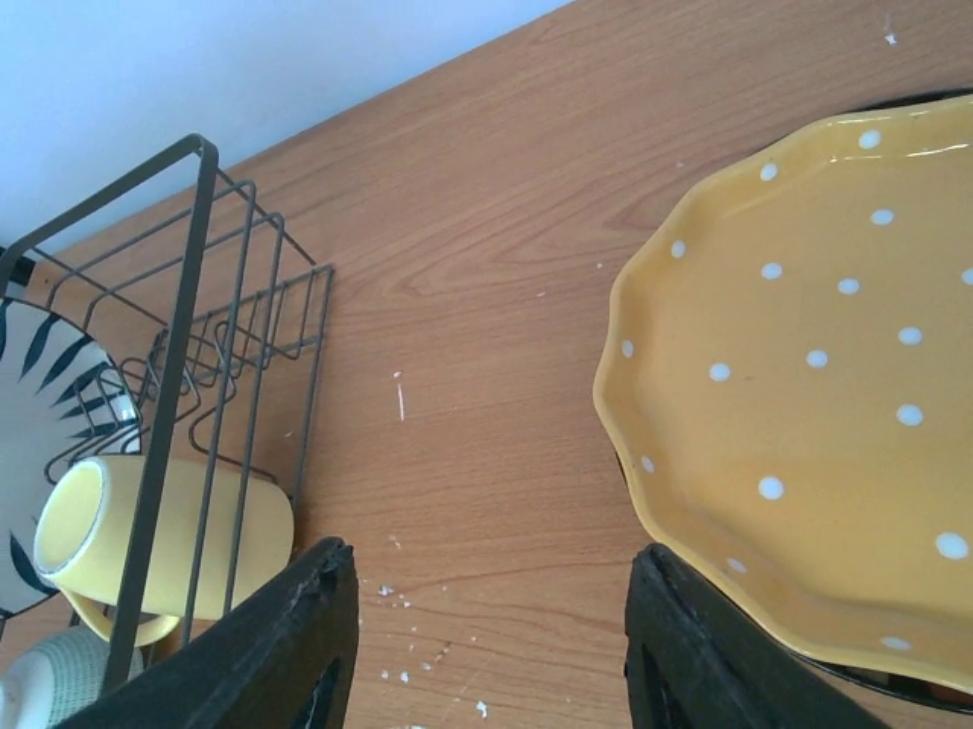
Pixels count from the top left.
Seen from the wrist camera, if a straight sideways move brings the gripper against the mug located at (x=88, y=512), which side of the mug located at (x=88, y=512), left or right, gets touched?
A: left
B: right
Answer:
B
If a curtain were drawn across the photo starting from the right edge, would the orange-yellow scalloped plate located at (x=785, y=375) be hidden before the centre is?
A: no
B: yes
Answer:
B
